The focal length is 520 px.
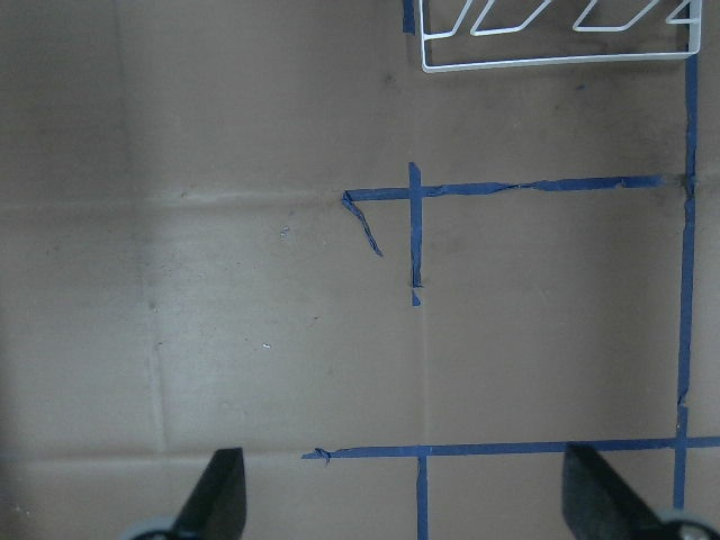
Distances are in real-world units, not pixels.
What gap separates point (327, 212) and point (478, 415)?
9.26 inches

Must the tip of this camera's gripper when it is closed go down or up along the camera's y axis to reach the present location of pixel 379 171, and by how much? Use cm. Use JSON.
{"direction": "up", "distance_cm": 14.5}

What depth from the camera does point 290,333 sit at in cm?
48.5

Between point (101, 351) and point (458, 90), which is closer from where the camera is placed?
point (458, 90)

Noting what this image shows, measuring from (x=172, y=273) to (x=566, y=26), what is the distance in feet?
1.340

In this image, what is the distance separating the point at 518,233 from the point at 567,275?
2.32 inches

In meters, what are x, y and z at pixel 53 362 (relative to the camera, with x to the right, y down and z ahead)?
(-0.293, 0.088, 0.495)

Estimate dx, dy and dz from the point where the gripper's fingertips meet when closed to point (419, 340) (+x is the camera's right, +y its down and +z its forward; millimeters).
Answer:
(40, 7, 322)

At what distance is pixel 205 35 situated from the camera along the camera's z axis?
0.455 metres

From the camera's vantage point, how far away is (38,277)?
0.485 m

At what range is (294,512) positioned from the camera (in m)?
0.506

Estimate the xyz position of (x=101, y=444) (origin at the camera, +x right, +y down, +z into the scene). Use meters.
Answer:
(-0.251, 0.169, 0.504)

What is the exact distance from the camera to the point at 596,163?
1.504 ft

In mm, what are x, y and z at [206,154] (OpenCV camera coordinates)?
(-139, -103, 468)

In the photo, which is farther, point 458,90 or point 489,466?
point 489,466

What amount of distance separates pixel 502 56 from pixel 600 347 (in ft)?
0.896

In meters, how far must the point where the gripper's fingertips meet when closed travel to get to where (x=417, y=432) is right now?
0.349

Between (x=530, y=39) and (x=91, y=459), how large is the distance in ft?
1.836

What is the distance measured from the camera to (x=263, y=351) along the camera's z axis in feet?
1.600

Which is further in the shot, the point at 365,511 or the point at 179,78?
the point at 365,511

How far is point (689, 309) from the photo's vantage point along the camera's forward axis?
47.1 cm

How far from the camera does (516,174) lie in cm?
46.2

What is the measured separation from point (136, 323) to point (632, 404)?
467 millimetres

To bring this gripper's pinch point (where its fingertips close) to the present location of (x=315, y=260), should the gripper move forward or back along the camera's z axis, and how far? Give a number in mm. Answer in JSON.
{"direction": "forward", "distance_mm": 316}

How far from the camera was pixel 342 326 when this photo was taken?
48.3 cm
